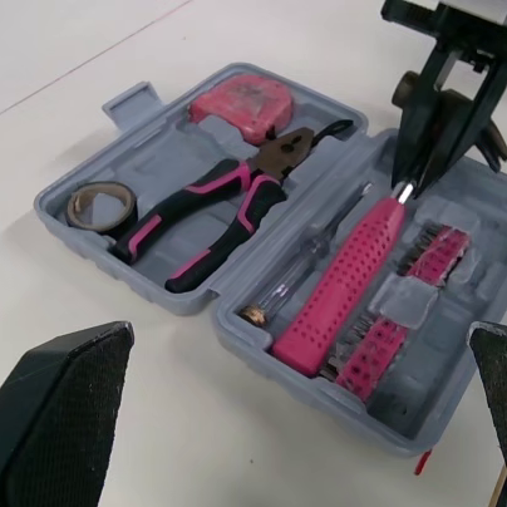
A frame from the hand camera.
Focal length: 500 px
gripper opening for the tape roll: 4.2 cm
